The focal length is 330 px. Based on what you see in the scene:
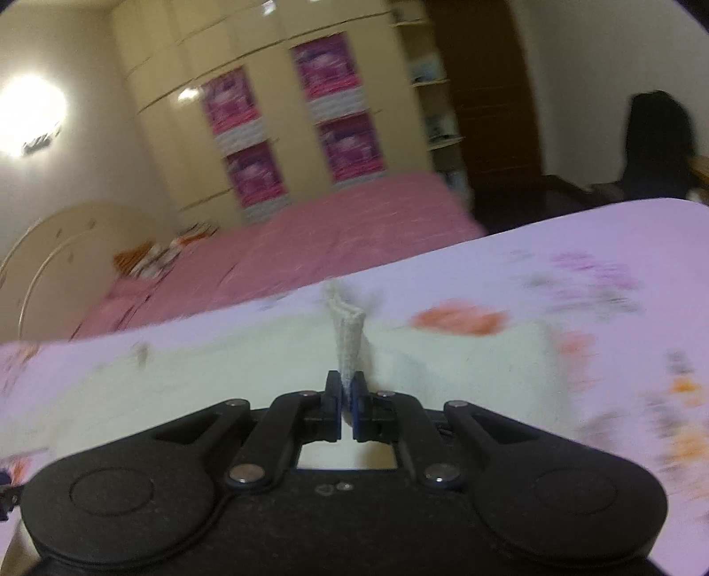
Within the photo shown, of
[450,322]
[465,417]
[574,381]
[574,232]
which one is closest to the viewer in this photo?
[465,417]

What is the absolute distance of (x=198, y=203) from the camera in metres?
2.423

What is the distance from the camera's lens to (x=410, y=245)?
3.419 ft

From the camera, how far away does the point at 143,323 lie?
123.3 centimetres

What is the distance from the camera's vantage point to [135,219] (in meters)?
1.917

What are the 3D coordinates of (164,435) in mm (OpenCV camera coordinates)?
(-46, 33, 69)

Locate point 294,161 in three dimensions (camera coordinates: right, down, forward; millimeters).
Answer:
(-398, -1040, 2251)

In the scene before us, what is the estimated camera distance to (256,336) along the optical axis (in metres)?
0.350

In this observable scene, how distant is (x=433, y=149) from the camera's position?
2214mm

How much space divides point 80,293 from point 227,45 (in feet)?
6.324

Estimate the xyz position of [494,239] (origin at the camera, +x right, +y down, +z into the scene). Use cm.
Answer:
(17.9, -7.7, 36.9)

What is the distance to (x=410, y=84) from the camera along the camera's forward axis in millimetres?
1897

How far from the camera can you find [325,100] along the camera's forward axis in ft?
6.530

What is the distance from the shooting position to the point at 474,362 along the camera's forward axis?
0.234 metres

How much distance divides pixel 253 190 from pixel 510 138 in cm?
222.8

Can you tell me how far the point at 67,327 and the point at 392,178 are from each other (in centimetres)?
201.5

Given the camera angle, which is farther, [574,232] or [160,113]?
[160,113]

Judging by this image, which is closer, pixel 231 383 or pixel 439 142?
pixel 231 383

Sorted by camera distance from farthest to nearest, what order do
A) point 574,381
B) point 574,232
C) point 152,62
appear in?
point 152,62 → point 574,232 → point 574,381

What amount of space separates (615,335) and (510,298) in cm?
10.6

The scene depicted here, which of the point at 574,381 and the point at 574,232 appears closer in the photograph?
the point at 574,381

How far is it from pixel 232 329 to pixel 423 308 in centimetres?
22.5

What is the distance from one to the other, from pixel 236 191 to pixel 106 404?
7.735 ft
